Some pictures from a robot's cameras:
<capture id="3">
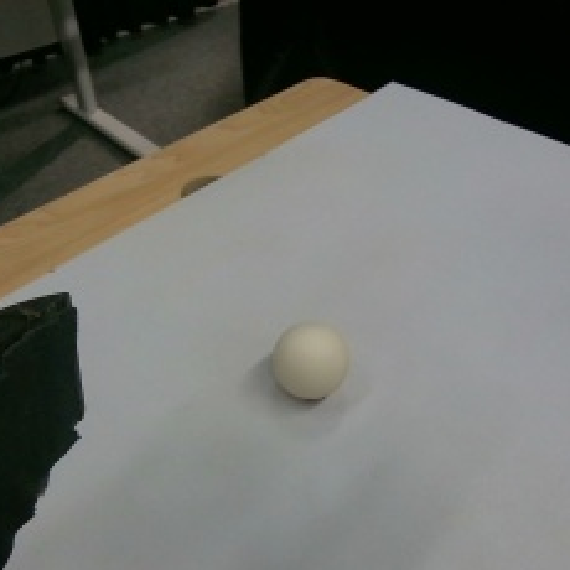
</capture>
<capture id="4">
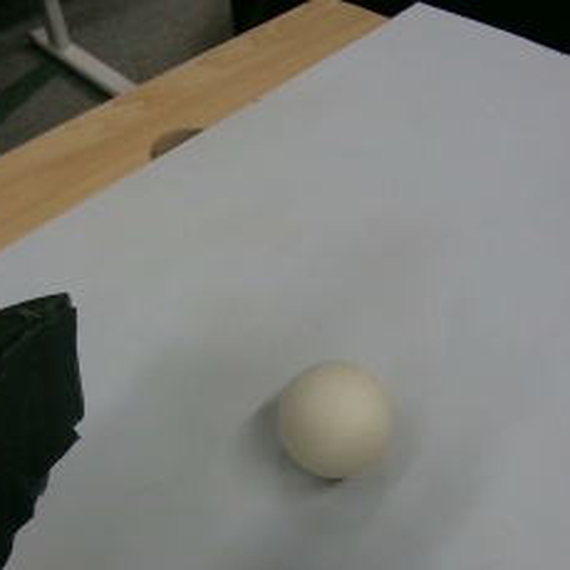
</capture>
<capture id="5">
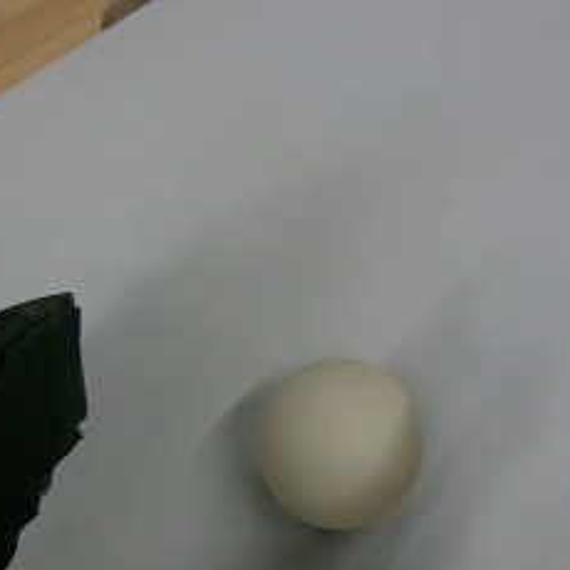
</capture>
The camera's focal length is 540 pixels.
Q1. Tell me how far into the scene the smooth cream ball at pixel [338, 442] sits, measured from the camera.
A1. About 11.1cm.

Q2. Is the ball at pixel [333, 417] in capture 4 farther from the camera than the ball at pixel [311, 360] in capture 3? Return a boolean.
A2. False

